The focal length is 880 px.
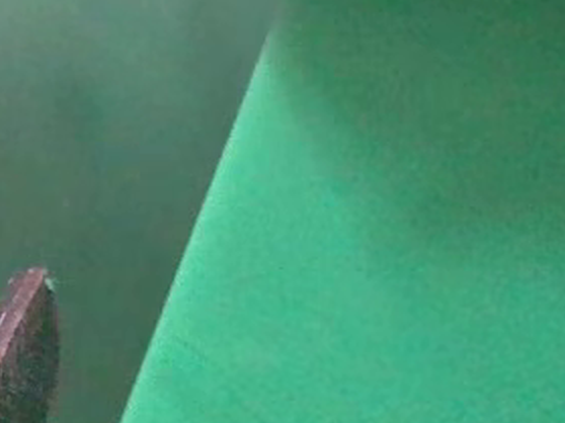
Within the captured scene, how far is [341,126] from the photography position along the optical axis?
30.0cm

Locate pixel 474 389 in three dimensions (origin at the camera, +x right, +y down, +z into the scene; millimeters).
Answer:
(60, 56, 273)

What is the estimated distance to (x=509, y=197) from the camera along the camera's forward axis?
26.2 cm

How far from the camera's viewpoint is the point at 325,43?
0.992ft

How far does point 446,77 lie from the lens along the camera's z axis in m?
0.274

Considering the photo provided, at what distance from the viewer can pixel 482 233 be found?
26.9 cm

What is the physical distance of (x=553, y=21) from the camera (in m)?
0.252

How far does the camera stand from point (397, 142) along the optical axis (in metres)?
0.287

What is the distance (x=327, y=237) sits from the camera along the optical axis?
12.08 inches

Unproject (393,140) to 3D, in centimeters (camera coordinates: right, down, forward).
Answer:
(3.6, -2.3, 28.7)

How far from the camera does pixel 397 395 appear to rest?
0.292 meters

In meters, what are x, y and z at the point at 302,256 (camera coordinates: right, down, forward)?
(0.007, 0.016, 0.314)
